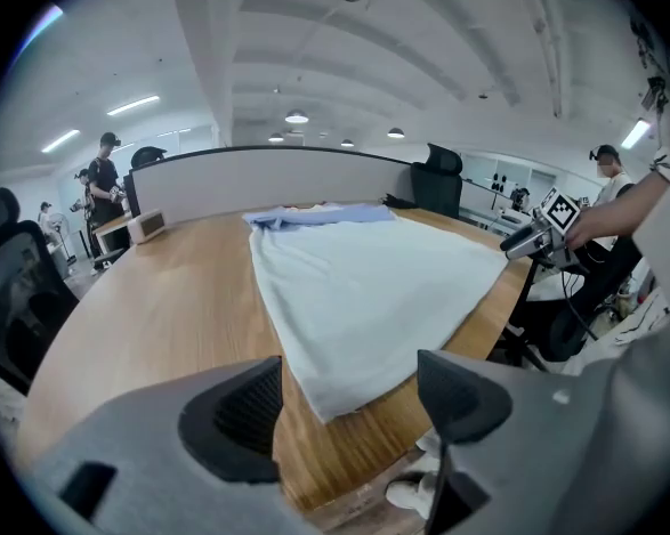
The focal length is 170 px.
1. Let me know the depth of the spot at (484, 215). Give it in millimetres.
Close to 1072 mm.
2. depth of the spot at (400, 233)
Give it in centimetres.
Maybe 40.9 cm.
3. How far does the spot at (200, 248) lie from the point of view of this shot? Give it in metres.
0.321 m from the camera.
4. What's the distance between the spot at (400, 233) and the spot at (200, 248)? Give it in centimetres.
I'd say 45.9 cm.
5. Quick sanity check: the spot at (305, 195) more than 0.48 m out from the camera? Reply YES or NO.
YES
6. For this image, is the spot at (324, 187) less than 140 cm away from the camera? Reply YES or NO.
YES
